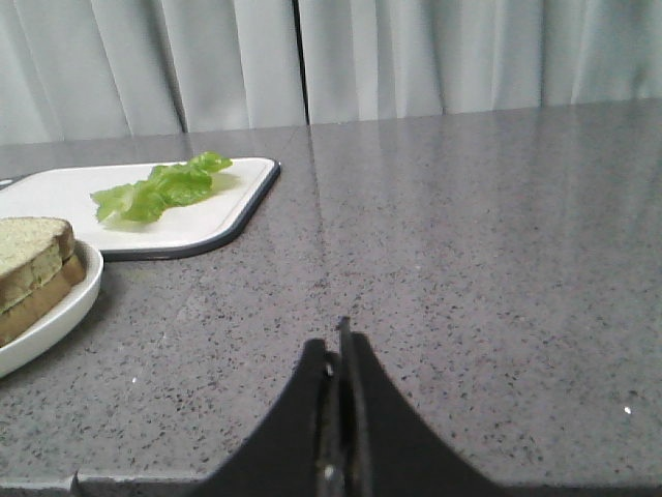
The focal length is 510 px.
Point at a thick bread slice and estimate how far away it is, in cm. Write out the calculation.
Location: (26, 313)
Edges: (31, 292), (47, 312)
Span in the image = sqrt((47 - 31)^2 + (312 - 292)^2) = 26 px
Real span: about 1.6 cm
Distance from the camera = focal length * real span / span in the image = 510 * 1.6 / 26 = 31.4 cm
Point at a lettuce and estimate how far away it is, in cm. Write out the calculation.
Location: (178, 185)
Edges: (98, 218), (230, 160)
Span in the image = sqrt((230 - 98)^2 + (218 - 160)^2) = 144 px
Real span: about 13.4 cm
Distance from the camera = focal length * real span / span in the image = 510 * 13.4 / 144 = 47.5 cm
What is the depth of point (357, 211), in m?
0.434
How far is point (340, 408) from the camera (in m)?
0.093
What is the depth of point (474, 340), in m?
0.262
